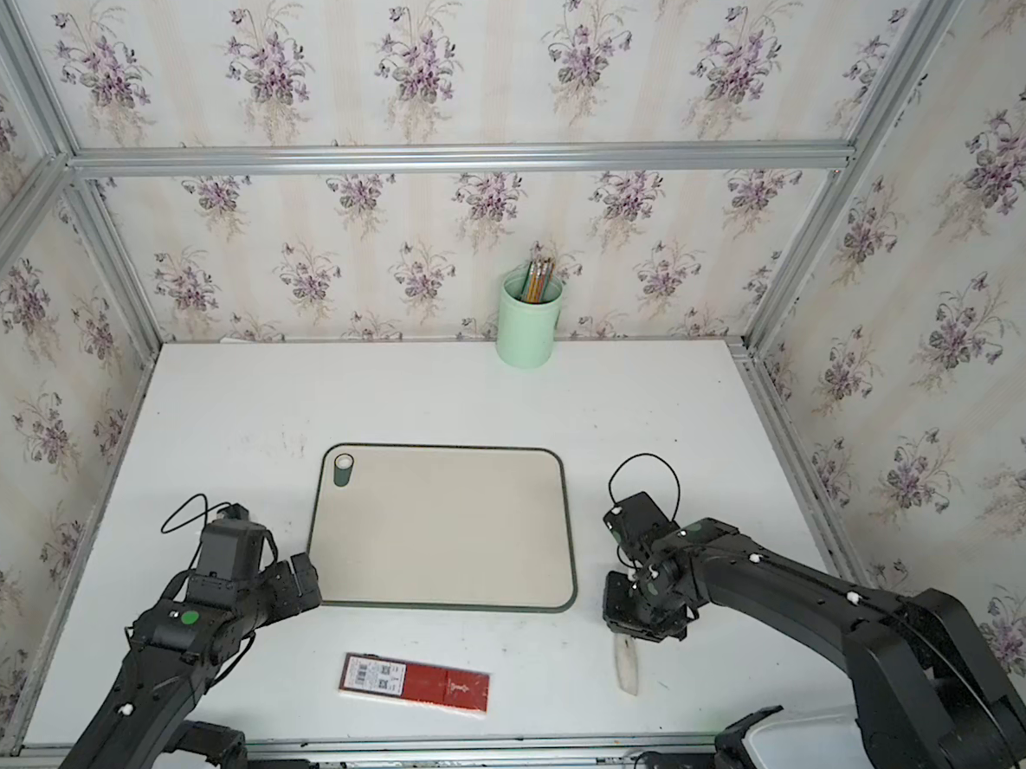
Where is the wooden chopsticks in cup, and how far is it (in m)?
(538, 272), 1.106 m
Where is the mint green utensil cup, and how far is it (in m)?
(526, 330), 1.140 m
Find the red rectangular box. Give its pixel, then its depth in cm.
(444, 686), 81.2 cm
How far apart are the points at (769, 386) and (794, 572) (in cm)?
77.8
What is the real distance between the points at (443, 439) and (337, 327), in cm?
33.7
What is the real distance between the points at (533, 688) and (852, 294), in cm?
79.7
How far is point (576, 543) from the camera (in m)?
0.958
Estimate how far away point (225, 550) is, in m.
0.634
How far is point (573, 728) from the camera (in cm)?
79.5
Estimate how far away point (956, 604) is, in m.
0.462
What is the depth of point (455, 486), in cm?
102.6
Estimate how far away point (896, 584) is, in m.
0.929
